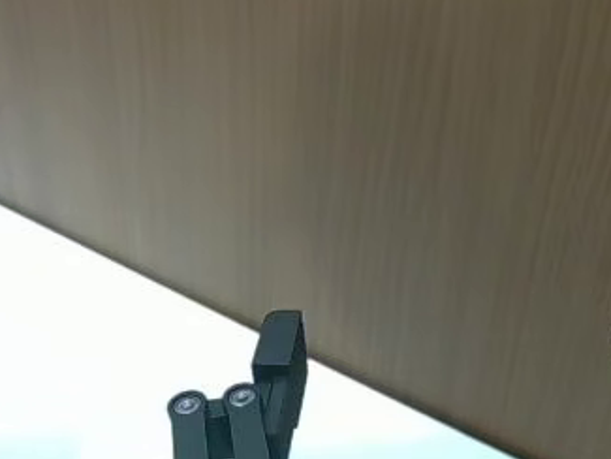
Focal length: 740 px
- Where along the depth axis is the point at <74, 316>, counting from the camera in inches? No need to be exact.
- 20 inches
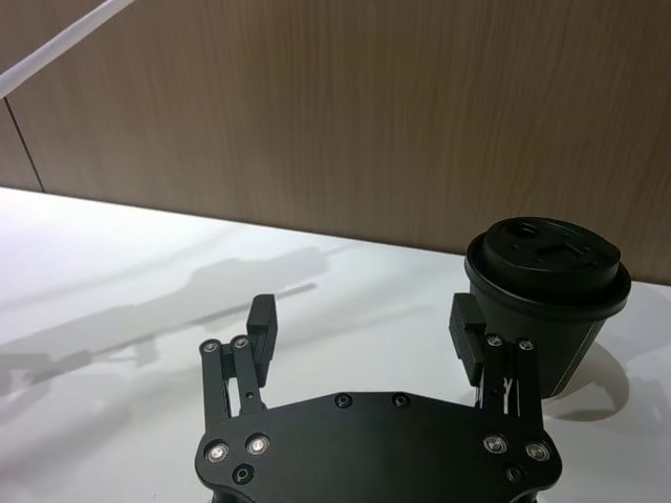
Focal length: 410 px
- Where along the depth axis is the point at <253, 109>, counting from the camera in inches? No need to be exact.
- 17 inches
